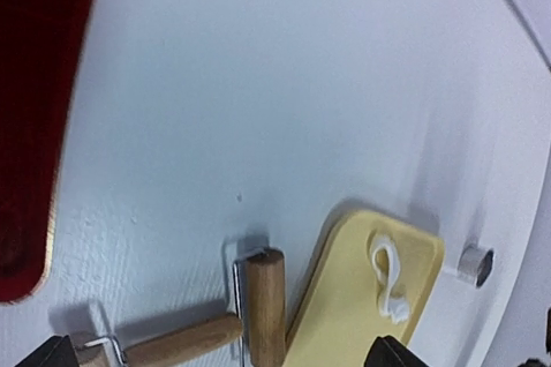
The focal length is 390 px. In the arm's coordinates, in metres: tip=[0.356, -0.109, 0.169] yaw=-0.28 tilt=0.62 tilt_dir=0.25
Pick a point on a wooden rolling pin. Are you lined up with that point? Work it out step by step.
Wooden rolling pin: pixel (202, 334)
Going straight down, the gripper lands at: (88, 209)
Error right in the picture: about 0.067 m
Error up in the picture: about -0.097 m
Picture right, in the arm's axes = (cos(yaw), sin(yaw)) = (cos(-0.28), sin(-0.28)) = (0.961, -0.276)
Picture up, in the arm's axes = (-sin(yaw), cos(yaw)) = (0.276, 0.961)
Move = error right * picture right + error up * picture up = 0.067 * (0.961, -0.276) + (-0.097) * (0.276, 0.961) = (0.038, -0.112) m
Target = tip + move = (0.356, -0.109) + (0.038, -0.112) = (0.394, -0.221) m
Length of the move = sqrt(0.038^2 + (-0.112)^2) = 0.118 m
Lined up (within 0.02 m)? 0.118 >= 0.02, so no
